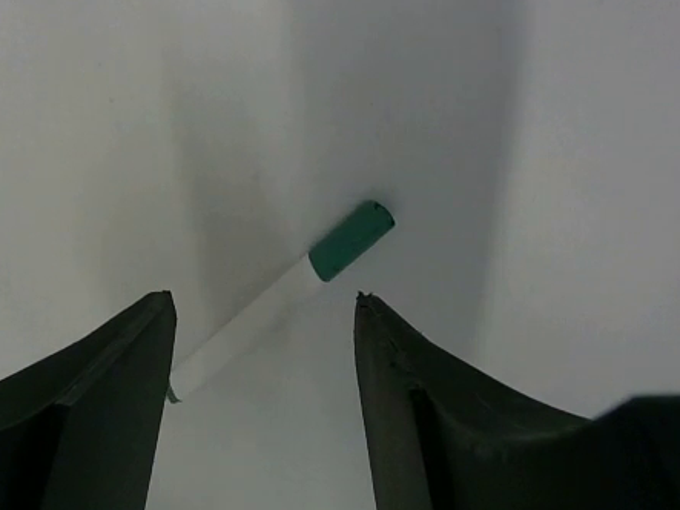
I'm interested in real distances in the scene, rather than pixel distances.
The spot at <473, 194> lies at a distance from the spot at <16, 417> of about 157 mm.
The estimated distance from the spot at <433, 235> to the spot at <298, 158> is 54 mm.
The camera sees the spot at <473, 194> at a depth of 199 mm.
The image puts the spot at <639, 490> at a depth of 36 mm.
